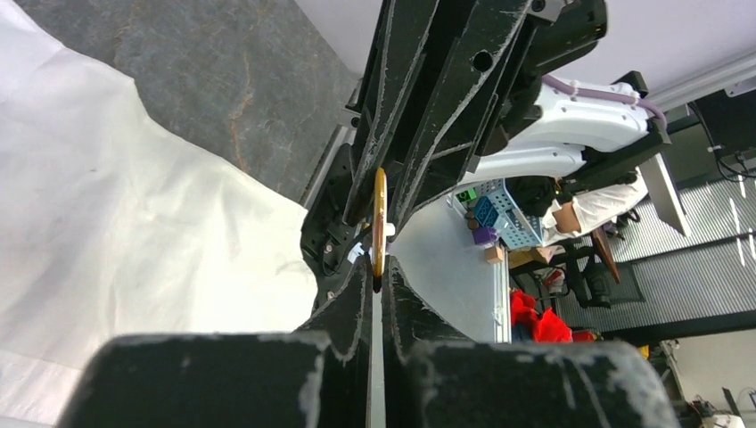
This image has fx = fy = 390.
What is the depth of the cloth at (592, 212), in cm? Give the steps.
True span ≈ 13.1 cm
Edge pixels: (585, 192), (598, 226)
Span in pixels = √((598 - 585)² + (226 - 192)²) = 36 px
Distance from the camera = focal length × true span / span in pixels = 390 × 13.1 / 36 = 141.9 cm
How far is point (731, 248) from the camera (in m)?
3.411
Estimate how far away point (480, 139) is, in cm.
20.0
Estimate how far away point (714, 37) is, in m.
0.565
